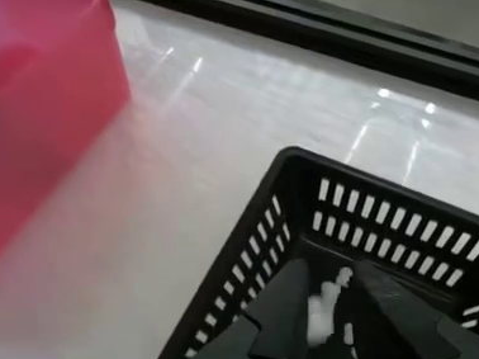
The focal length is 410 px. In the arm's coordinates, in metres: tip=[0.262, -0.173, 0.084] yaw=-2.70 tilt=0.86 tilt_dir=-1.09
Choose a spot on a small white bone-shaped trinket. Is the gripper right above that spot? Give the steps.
Small white bone-shaped trinket: pixel (330, 300)
Where the gripper would land: (330, 346)
Gap right in the image ≈ 0.001 m
Gap up in the image ≈ 0.022 m
Image right, in the arm's axes = (cos(yaw), sin(yaw)) = (cos(-2.70), sin(-2.70)) = (-0.904, -0.427)
Image up, in the arm's axes = (-sin(yaw), cos(yaw)) = (0.427, -0.904)
Move = gap right × image right + gap up × image up = 0.001 × (-0.904, -0.427) + 0.022 × (0.427, -0.904) = (0.008, -0.020) m
New position = tip + move = (0.262, -0.173) + (0.008, -0.020) = (0.270, -0.193) m
Distance to move = √(0.008² + (-0.020)²) = 0.022 m
Lined up (within 0.02 m)? 0.022 ≥ 0.02, so no
